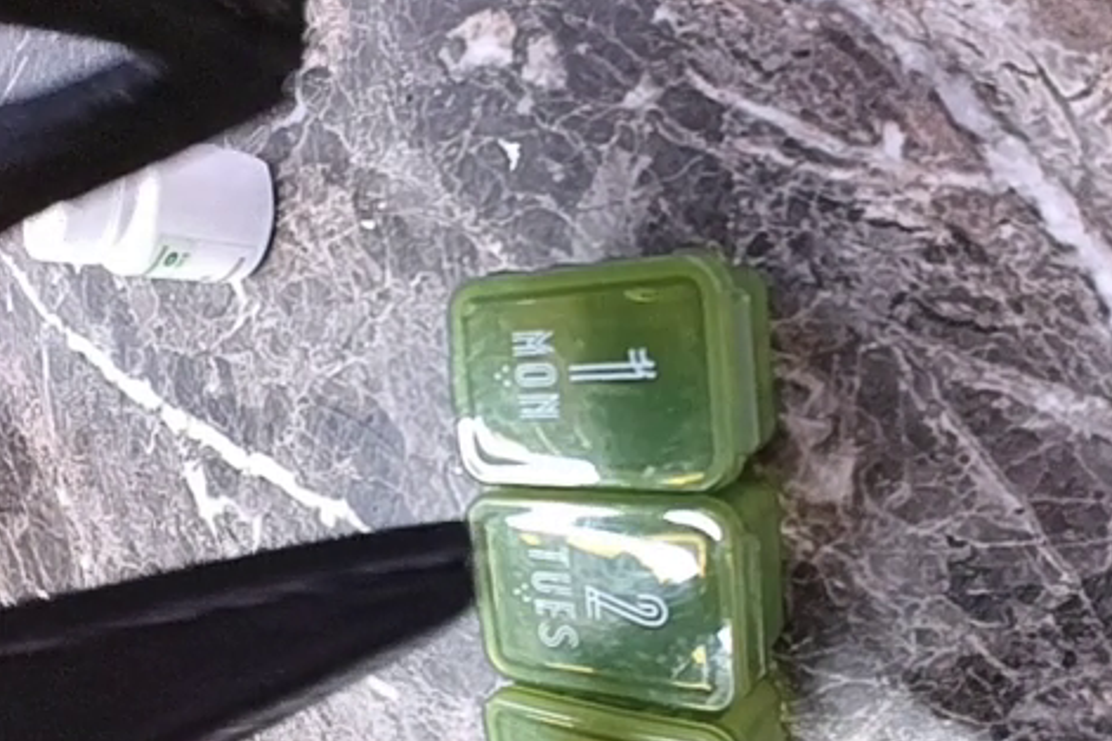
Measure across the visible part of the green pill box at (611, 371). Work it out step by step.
Actual size: about 2.7 cm
Opposite edges: (605, 264), (618, 488)
Apparent size = sqrt((618 - 605)^2 + (488 - 264)^2) = 224 px
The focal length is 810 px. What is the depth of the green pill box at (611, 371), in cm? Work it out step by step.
Depth = focal length * actual size / apparent size = 810 * 2.7 / 224 = 9.8 cm
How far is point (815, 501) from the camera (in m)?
0.113
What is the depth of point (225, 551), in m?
0.180
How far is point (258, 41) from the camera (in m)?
0.062
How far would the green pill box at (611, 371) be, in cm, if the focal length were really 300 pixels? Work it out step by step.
Depth = focal length * actual size / apparent size = 300 * 2.7 / 224 = 3.6 cm
